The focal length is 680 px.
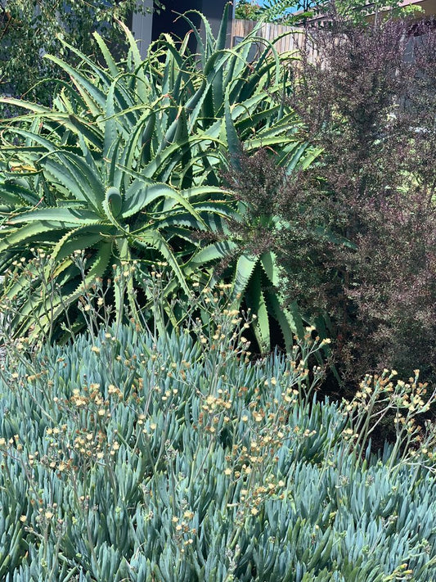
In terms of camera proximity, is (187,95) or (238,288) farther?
(187,95)

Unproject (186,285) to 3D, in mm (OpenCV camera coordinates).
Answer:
(-166, -30, 3564)

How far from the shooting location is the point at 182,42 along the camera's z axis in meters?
5.39

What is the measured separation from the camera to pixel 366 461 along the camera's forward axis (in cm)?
238

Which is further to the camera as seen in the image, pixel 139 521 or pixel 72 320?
pixel 72 320

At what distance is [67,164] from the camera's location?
4.14 m

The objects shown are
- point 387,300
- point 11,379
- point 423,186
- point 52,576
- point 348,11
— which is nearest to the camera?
point 52,576

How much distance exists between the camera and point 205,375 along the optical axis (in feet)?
9.79

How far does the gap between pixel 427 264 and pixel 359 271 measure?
1.22 ft

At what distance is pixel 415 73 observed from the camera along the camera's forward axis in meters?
3.82

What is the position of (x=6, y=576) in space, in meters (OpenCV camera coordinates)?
(-0.55, 0.74, 1.78)

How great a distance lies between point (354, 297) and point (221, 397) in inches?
39.9

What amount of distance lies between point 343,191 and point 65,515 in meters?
2.21

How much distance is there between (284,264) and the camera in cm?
351

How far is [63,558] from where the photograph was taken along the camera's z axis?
180 cm

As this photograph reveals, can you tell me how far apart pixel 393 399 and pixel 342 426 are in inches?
24.6

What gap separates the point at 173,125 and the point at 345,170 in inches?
47.3

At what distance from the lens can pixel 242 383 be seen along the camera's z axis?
2.81 metres

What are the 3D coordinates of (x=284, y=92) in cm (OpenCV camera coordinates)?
(38, -114, 395)

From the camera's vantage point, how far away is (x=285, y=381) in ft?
8.43

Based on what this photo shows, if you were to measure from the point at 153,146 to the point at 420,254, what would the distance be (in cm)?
208

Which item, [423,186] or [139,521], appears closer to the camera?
[139,521]

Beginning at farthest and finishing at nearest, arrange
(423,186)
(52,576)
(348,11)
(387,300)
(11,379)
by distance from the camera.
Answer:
1. (348,11)
2. (423,186)
3. (387,300)
4. (11,379)
5. (52,576)
